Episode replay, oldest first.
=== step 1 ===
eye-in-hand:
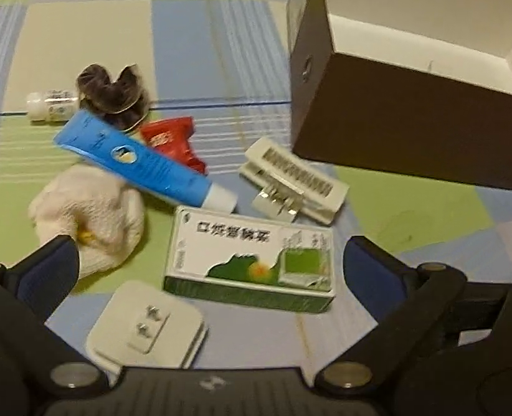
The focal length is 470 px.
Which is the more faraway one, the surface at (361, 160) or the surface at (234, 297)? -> Farther: the surface at (361, 160)
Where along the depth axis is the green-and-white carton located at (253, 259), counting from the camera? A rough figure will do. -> It's about 313 mm away.
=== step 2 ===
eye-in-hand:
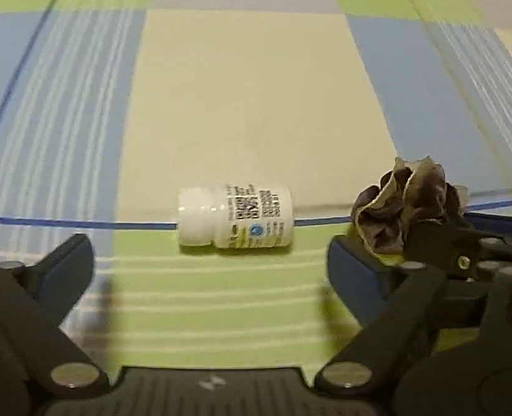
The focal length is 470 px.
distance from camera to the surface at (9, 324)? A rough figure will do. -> That's 74 mm.
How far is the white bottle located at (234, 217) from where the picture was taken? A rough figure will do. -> It's about 186 mm away.
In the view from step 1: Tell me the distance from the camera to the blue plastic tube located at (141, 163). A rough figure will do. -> 337 mm, roughly.
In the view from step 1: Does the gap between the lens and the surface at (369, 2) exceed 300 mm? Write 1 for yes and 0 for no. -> 1
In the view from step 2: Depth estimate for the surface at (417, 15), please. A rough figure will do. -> 338 mm or so.
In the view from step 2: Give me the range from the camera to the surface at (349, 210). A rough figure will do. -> Approximately 222 mm.
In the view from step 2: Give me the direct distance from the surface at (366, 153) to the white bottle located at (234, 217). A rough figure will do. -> Looks like 94 mm.
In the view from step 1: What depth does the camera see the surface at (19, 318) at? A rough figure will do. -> It's 75 mm away.
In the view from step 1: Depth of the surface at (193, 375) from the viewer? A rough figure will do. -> Maybe 65 mm.
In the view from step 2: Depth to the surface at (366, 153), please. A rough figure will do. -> About 244 mm.
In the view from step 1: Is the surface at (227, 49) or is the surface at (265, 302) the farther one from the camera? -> Looks like the surface at (227, 49).
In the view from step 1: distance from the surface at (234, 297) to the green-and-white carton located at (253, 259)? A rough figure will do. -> About 30 mm apart.
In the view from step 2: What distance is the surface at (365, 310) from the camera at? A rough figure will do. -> Roughly 122 mm from the viewpoint.
